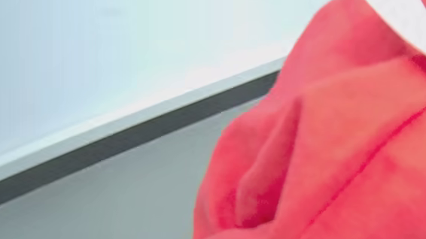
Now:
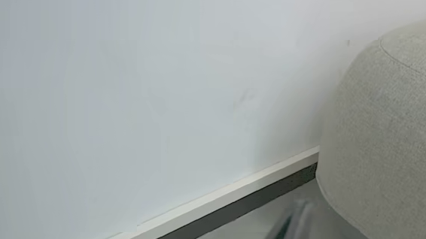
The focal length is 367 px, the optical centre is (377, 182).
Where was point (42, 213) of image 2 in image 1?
[183, 34]
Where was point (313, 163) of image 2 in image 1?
hidden
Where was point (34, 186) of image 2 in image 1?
[177, 8]
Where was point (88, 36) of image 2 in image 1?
out of view
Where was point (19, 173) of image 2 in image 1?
out of view
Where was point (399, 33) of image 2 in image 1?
out of view
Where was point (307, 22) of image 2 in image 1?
out of view
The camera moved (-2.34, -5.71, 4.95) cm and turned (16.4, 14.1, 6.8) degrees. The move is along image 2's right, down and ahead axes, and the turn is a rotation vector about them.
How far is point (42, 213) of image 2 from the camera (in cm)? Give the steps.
In image 1: (183, 34)
Lens distortion: too large to triangulate
Estimated depth ≈ 36.7 cm
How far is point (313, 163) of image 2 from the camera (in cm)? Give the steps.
In image 1: hidden, so can't triangulate
Estimated depth ≈ 68.3 cm
